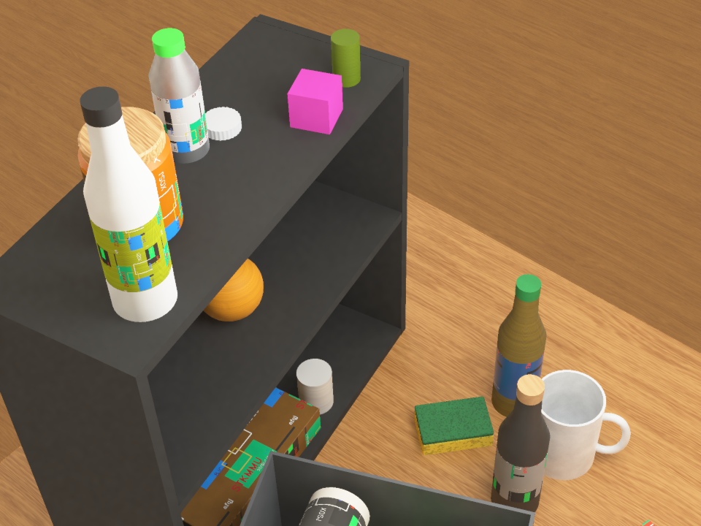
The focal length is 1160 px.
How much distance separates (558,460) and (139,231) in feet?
2.269

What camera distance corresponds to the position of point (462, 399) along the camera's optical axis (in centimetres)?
151.7

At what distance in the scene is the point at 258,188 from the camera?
116.7 cm

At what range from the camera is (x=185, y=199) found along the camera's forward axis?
45.61 inches

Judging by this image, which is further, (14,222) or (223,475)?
(14,222)

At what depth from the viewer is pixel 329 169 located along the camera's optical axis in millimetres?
1479

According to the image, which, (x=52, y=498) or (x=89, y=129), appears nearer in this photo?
(x=89, y=129)

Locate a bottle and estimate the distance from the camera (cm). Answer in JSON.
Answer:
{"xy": [125, 215], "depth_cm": 95.2}

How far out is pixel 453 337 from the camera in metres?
1.630

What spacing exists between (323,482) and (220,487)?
0.520 ft

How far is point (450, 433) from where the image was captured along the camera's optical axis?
148.1 centimetres

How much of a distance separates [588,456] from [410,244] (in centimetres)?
46.4

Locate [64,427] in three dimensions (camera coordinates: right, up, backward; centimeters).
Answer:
(-28.5, -16.4, -115.4)

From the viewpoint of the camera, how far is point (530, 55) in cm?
333.5

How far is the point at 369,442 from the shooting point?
1.511 m

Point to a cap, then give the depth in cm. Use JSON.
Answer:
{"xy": [223, 123], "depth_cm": 122.0}

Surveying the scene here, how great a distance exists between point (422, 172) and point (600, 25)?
0.842 meters

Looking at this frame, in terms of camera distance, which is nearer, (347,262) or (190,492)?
(190,492)

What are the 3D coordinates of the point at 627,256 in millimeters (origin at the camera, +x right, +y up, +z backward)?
(664, 17, -2775)
